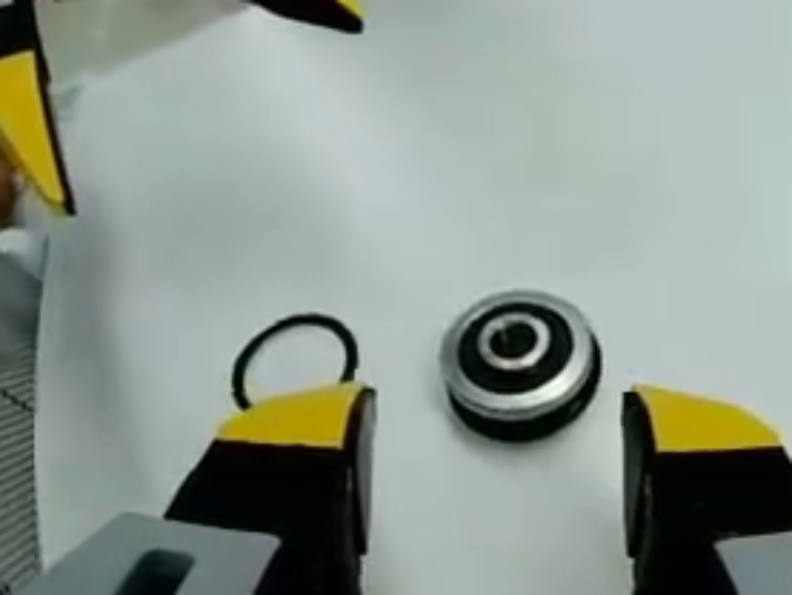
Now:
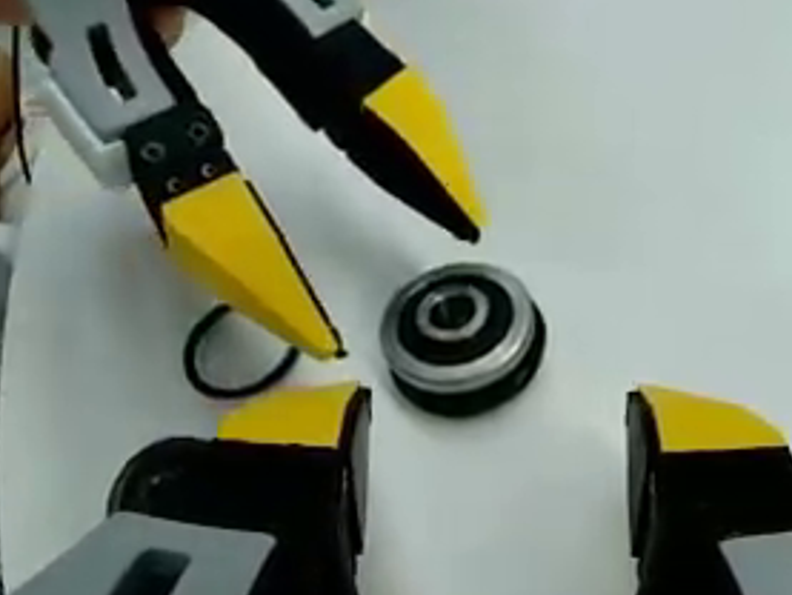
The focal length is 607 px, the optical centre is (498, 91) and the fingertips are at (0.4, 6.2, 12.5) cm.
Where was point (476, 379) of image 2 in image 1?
[536, 409]
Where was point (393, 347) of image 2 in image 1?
[453, 374]
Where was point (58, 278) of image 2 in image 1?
[98, 293]
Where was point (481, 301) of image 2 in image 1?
[542, 331]
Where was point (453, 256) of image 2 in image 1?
[501, 280]
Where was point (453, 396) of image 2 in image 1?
[512, 423]
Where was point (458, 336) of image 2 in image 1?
[520, 365]
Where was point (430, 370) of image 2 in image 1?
[490, 398]
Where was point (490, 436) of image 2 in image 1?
[543, 460]
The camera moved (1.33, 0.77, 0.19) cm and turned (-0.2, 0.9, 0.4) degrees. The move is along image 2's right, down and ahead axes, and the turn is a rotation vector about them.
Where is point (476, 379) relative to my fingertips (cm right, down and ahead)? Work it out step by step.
In image 1: (536, 409)
Lens distortion: too large to triangulate
Depth: about 13.4 cm
Right of the camera: about -0.5 cm
Down from the camera: about 6.9 cm
Offset = (right, down, depth) - fingertips = (-0.5, 6.9, 13.4) - (0.4, 6.2, 12.5) = (-0.9, 0.7, 0.9) cm
Is that point where the fingertips would close? maybe
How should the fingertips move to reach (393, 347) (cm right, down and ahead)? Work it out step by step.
In image 1: (453, 374)
Lens distortion: too large to triangulate
Depth: about 14.4 cm
Right of the camera: about -2.7 cm
Down from the camera: about 6.6 cm
Offset = (right, down, depth) - fingertips = (-2.7, 6.6, 14.4) - (0.4, 6.2, 12.5) = (-3.1, 0.4, 1.9) cm
Is that point where the fingertips would close? no
